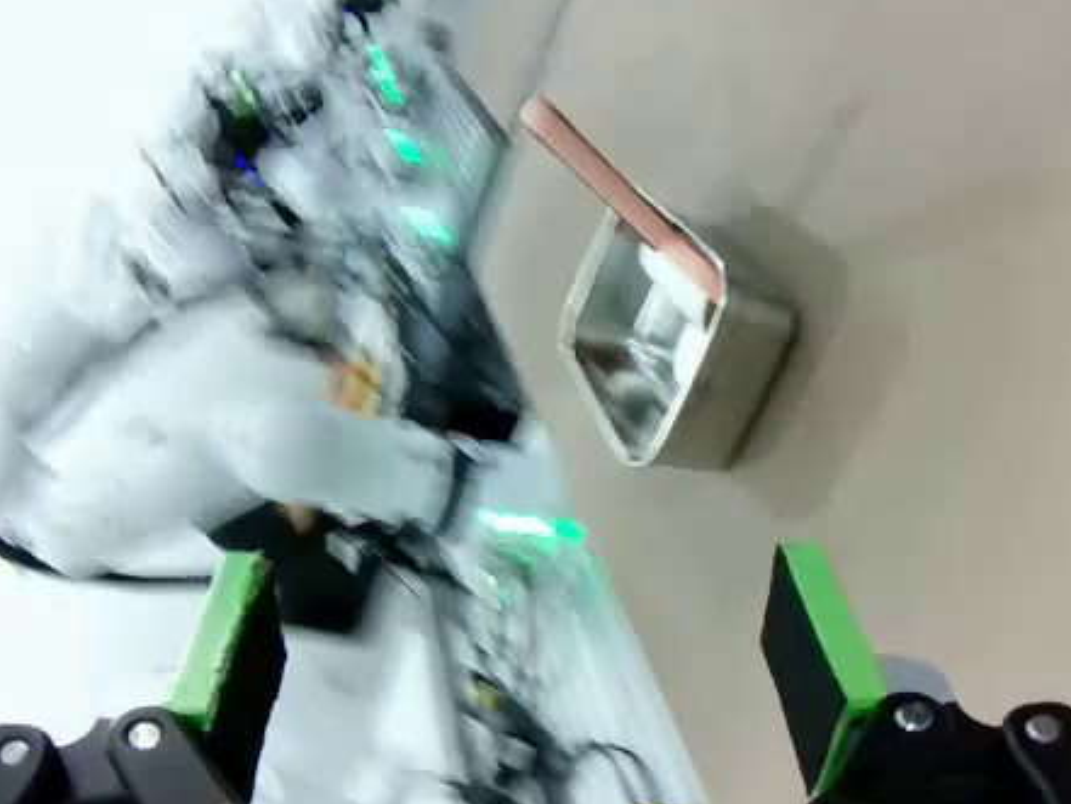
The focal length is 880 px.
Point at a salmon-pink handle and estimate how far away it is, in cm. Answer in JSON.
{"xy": [550, 127], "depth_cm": 45.4}
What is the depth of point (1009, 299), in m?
0.328
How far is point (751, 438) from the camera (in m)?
0.478
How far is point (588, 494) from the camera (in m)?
0.652
